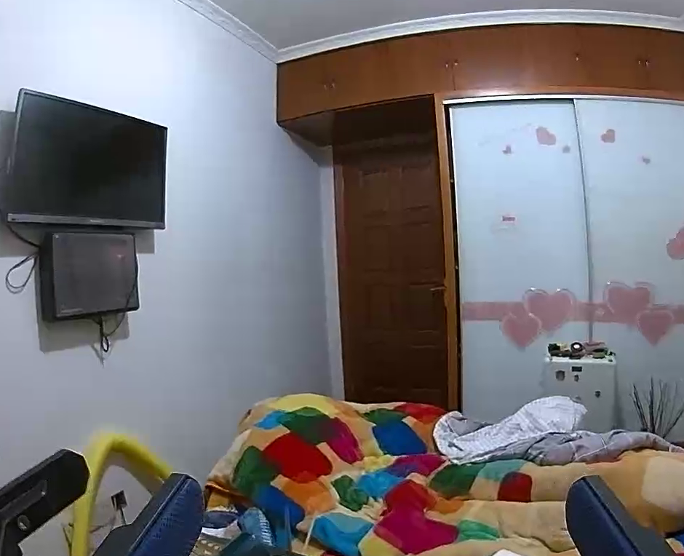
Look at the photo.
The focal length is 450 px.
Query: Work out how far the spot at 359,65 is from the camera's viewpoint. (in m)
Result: roughly 2.57 m
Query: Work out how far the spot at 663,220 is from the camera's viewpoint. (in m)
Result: roughly 1.90 m
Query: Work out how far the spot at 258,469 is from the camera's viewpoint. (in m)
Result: roughly 1.01 m
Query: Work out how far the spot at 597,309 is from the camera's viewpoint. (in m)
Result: roughly 2.05 m
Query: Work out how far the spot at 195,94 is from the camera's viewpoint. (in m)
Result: roughly 2.03 m
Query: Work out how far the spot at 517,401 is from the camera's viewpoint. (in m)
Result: roughly 2.21 m
